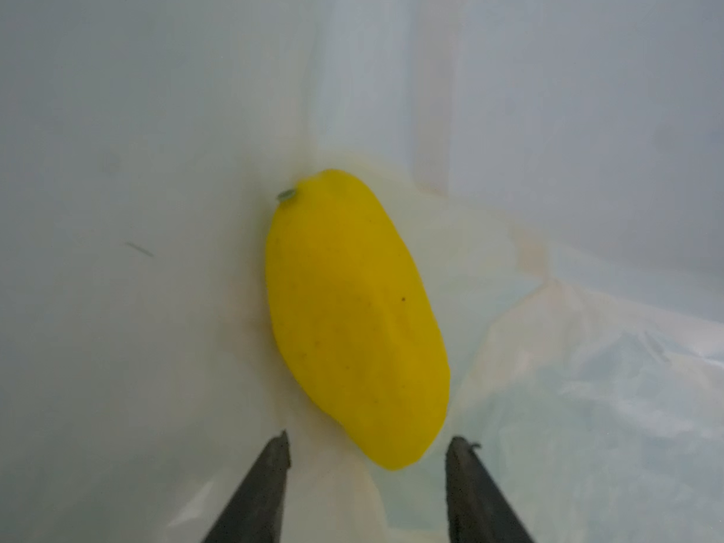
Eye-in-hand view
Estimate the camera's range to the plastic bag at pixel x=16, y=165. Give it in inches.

Maybe 3.4 inches.

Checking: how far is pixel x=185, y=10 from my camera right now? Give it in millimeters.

Maybe 115 millimeters.

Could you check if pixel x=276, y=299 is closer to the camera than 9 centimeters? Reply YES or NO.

NO

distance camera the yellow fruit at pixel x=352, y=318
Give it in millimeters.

About 125 millimeters from the camera.

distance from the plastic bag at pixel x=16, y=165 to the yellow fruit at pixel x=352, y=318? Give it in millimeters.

Around 92 millimeters, point to point.

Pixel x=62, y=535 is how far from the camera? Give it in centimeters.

10.0 centimeters or so.

